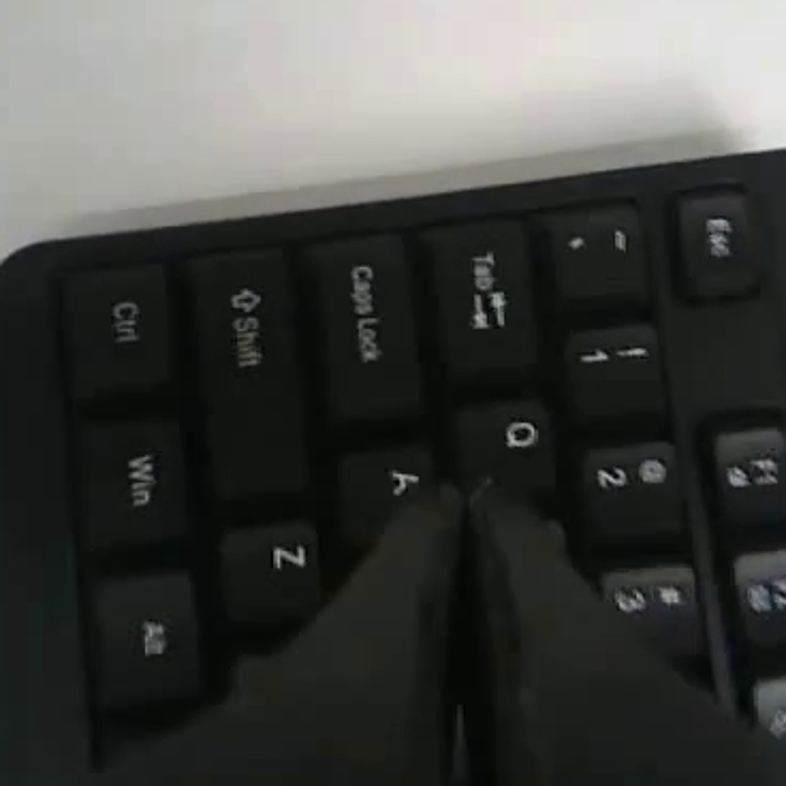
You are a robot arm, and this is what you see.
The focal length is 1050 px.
How wide is the key located at x=364, y=272, so I know how far to open the claw?
1.4 cm
How far does the key located at x=364, y=272 extend at its longest?
2.9 cm
